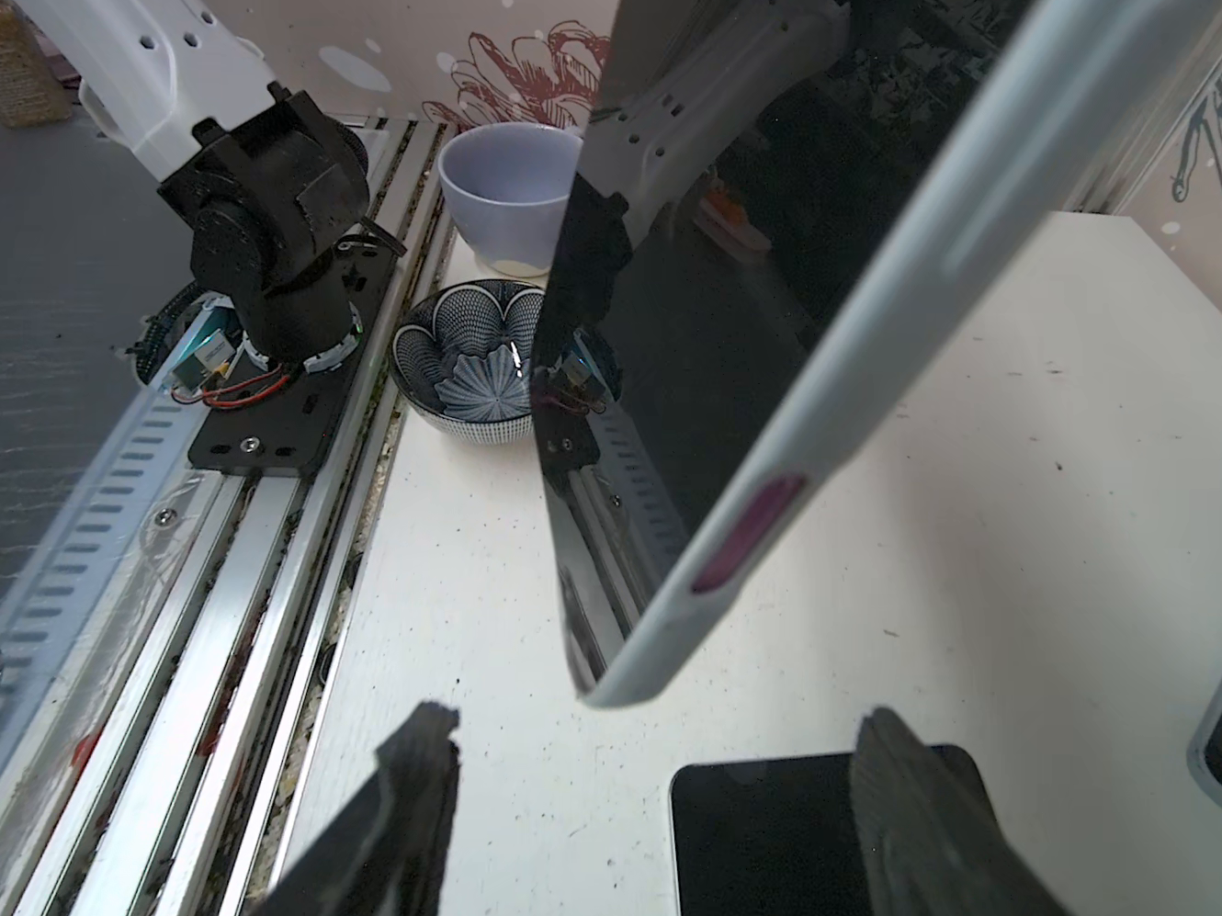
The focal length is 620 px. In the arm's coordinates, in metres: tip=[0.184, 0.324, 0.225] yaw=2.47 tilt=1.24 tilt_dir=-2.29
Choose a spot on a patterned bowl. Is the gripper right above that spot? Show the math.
Patterned bowl: pixel (462, 342)
Going straight down, the gripper lands at: (652, 738)
Error right in the image ~ -0.098 m
Error up in the image ~ 0.271 m
Image right, in the arm's axes = (cos(yaw), sin(yaw)) = (cos(2.47), sin(2.47)) = (-0.783, 0.622)
Image up, in the arm's axes = (-sin(yaw), cos(yaw)) = (-0.622, -0.783)
Move = error right * image right + error up * image up = -0.098 * (-0.783, 0.622) + 0.271 * (-0.622, -0.783) = (-0.092, -0.273) m
New position = tip + move = (0.184, 0.324) + (-0.092, -0.273) = (0.092, 0.051) m
Distance to move = sqrt((-0.092)**2 + (-0.273)**2) = 0.288 m
Lined up (within 0.02 m)? 0.288 >= 0.02, so no
